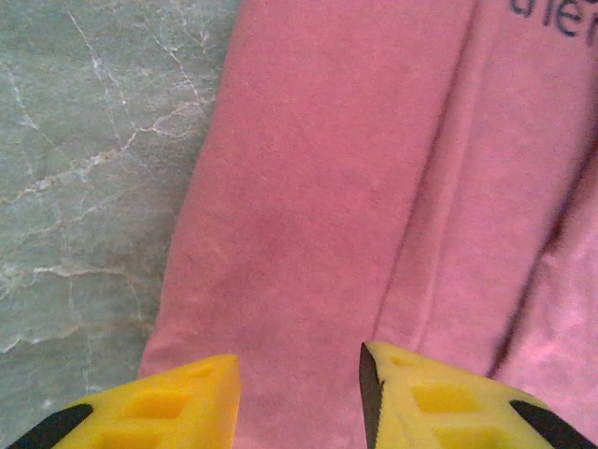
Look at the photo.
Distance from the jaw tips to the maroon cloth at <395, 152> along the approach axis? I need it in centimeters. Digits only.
6.5
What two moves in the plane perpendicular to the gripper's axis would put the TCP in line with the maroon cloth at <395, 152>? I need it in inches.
1.4 right / 1.5 up
